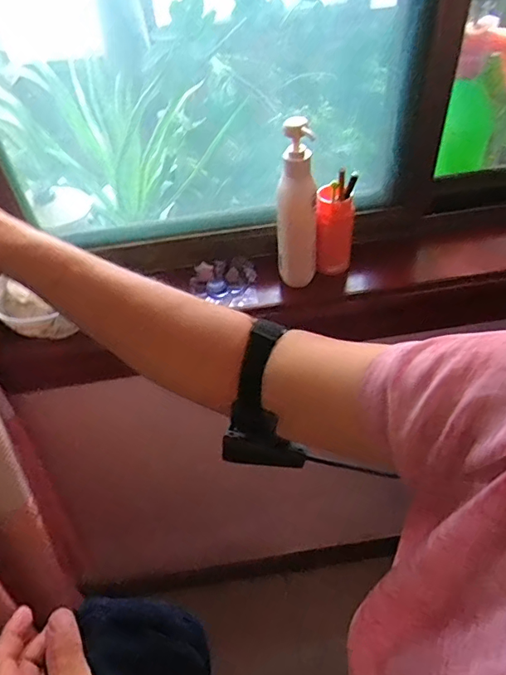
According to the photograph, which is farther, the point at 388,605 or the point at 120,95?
the point at 120,95

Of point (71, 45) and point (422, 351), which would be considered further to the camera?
point (71, 45)

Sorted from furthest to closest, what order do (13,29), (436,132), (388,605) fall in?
(13,29), (436,132), (388,605)

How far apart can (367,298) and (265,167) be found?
621 mm

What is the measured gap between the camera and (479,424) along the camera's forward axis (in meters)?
0.25

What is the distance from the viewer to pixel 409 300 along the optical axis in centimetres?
62.7

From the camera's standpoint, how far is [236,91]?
1.13 metres

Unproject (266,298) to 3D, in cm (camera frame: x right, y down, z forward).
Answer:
(1.8, -5.0, 63.3)

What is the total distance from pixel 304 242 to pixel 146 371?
0.982 ft

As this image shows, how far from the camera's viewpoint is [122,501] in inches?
39.16

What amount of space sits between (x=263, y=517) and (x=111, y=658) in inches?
34.52

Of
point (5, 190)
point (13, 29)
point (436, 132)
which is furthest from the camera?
point (13, 29)

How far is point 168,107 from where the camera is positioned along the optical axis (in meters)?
1.00

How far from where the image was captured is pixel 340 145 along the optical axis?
104.2 cm

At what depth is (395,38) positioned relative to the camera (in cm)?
72.4

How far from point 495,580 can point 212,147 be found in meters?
1.06

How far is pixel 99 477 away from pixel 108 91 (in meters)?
0.83

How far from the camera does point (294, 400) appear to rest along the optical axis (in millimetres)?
341

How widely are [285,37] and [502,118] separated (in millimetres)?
418

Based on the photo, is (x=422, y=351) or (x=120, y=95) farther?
(x=120, y=95)

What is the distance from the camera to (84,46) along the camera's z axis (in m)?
1.13

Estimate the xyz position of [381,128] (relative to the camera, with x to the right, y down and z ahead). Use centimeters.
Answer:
(24.1, -39.5, 91.8)

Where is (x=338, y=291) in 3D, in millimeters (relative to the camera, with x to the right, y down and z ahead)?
(111, -60, 632)
